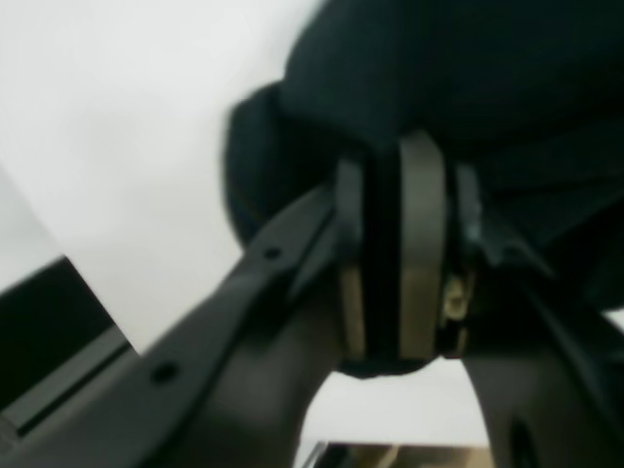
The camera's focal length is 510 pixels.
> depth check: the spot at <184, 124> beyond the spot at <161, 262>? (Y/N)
N
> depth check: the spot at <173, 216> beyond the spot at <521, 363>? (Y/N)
Y
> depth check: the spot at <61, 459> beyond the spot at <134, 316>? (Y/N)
N
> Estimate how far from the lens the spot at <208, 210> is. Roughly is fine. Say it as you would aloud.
Ten inches
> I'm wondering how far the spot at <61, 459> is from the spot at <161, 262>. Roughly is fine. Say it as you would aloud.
Ten inches
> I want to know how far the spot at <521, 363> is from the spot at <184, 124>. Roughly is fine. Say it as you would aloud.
Eight inches
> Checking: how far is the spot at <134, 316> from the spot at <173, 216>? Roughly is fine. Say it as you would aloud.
Five inches
